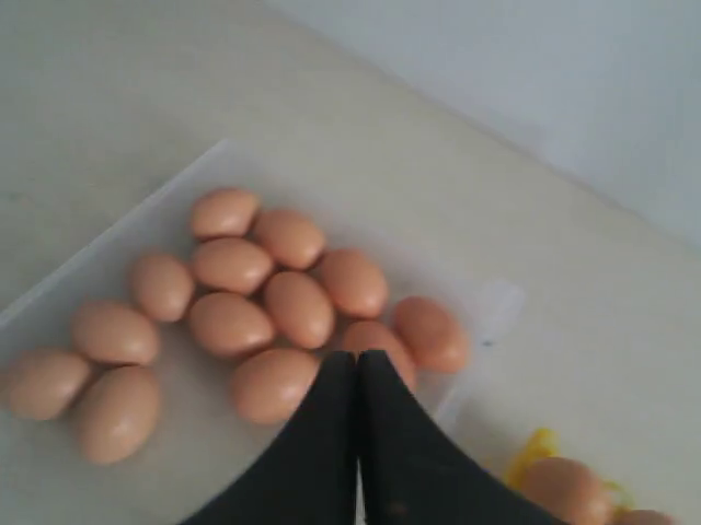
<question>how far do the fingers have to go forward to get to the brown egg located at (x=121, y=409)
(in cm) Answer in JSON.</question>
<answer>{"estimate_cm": 15.6}</answer>
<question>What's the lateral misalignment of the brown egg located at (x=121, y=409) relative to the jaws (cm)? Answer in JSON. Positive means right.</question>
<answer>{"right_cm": -12.8}</answer>
